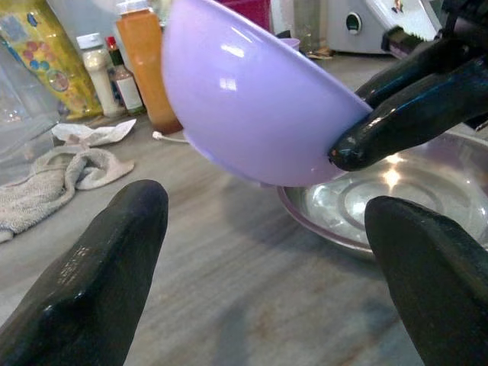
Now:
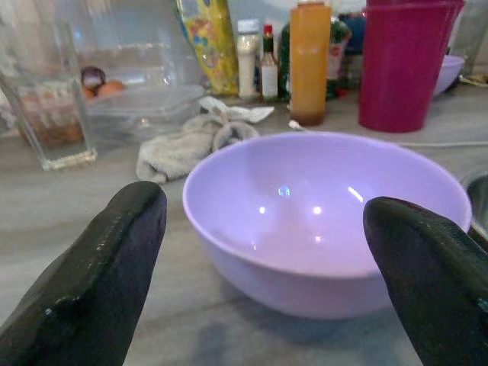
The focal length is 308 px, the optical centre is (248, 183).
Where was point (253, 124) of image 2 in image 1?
[115, 144]
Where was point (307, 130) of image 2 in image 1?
[170, 139]
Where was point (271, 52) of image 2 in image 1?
[122, 64]
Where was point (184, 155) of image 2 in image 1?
[29, 201]
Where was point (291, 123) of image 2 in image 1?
[154, 134]
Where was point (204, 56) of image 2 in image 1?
[51, 81]
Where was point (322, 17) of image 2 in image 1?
[149, 25]
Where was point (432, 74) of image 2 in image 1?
hidden
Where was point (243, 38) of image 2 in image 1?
[89, 54]
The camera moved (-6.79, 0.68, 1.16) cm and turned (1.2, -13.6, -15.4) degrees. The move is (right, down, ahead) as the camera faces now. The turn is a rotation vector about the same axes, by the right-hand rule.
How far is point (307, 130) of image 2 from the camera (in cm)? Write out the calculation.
In image 1: (170, 139)
Lens distortion: small
Corrected for the turn = (170, 139) rotated by (-1.2, 13.6, 15.4) degrees = (257, 138)
Disparity in x = 257 - 307 = -50 px
Pixels from centre = 257 - 248 = 9 px
Depth = (focal length * move right - pixels from centre * move ahead) / disparity = (308 * (-6.79) - 9 * 1.16) / (-50) = (-2091.32 - 10.44) / (-50) = -2101.76 / (-50) = 42.0 cm
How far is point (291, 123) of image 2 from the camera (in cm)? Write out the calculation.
In image 1: (154, 134)
Lens distortion: small
Corrected for the turn = (154, 134) rotated by (-1.2, 13.6, 15.4) degrees = (244, 130)
Disparity in x = 244 - 291 = -47 px
Pixels from centre = 244 - 248 = -4 px
Depth = (focal length * move right - pixels from centre * move ahead) / disparity = (308 * (-6.79) - (-4) * 1.16) / (-47) = (-2091.32 - (-4.64)) / (-47) = -2086.68 / (-47) = 44.4 cm
